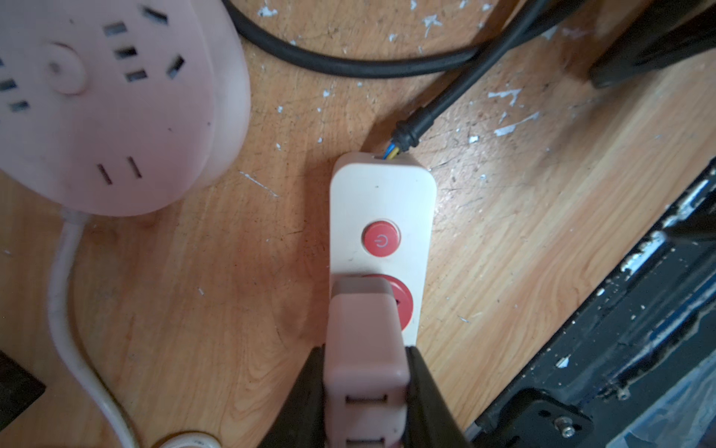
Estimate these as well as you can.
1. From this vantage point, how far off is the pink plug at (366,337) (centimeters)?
Depth: 8.1 cm.
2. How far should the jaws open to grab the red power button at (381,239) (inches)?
Probably around 0.6 in.
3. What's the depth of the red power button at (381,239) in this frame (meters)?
Its depth is about 0.107 m.
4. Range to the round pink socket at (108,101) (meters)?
Its depth is about 0.088 m.
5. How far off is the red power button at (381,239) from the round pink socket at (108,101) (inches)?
About 4.3 in apart.
